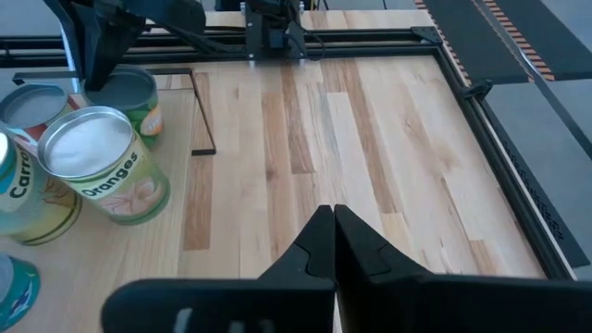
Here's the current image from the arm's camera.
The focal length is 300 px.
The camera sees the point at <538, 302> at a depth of 3.6 cm.
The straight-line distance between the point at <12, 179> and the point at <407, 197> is 48.7 cm.
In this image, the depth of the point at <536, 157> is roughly 171.3 cm.
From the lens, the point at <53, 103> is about 30.8 cm away.
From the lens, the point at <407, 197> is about 50.2 cm away.
